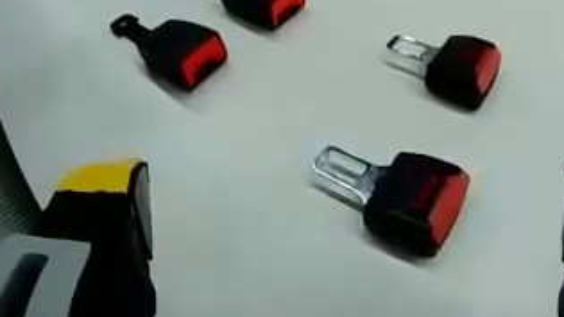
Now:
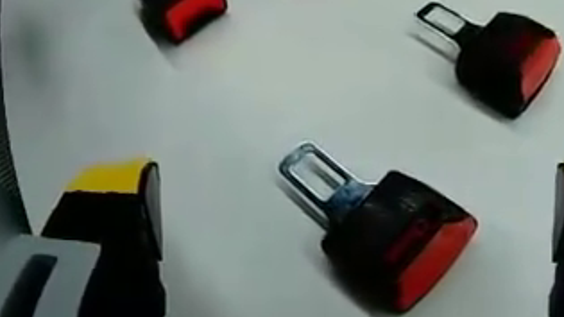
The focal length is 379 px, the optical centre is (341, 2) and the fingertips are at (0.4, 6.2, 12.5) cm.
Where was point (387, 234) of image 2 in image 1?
[412, 194]
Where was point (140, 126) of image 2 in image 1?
[172, 158]
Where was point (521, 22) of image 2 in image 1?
[468, 40]
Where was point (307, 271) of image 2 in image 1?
[348, 239]
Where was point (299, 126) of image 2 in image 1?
[315, 137]
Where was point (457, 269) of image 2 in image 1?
[465, 210]
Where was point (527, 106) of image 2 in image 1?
[483, 100]
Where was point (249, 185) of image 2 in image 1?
[283, 188]
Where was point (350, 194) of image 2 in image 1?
[372, 176]
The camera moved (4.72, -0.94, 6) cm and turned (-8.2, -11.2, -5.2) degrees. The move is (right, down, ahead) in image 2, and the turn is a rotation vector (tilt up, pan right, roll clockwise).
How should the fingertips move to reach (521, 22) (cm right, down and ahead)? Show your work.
Match in image 1: (468, 40)
Lens distortion: too large to triangulate
Estimated depth ≈ 20.1 cm
Right of the camera ≈ 10.4 cm
Down from the camera ≈ 1.2 cm
Offset = (right, down, depth) − fingertips = (10.4, 1.2, 20.1) − (0.4, 6.2, 12.5) = (10.0, -5.0, 7.6) cm
Between the fingers? no
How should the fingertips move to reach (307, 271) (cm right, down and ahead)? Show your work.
Match in image 1: (348, 239)
Lens distortion: large, but it mostly cancels out here
Corrected for the turn = (348, 239) rotated by (8.2, 11.2, 5.2) degrees = (402, 175)
Disparity in y = 175 − 271 = -96 px
Pixels from centre = 175 − 2 = 173 px
Depth = (focal length × move down − pixels from centre × move ahead) ÷ disparity = (379 × (-0.94) − 173 × 6) ÷ (-96) = (-356.26 − 1038) ÷ (-96) = -1394.26 ÷ (-96) = 14.5 cm
Right of the camera ≈ -1.6 cm
Down from the camera ≈ 12.7 cm
Offset = (right, down, depth) − fingertips = (-1.6, 12.7, 14.5) − (0.4, 6.2, 12.5) = (-2.0, 6.5, 2.0) cm
Between the fingers? no
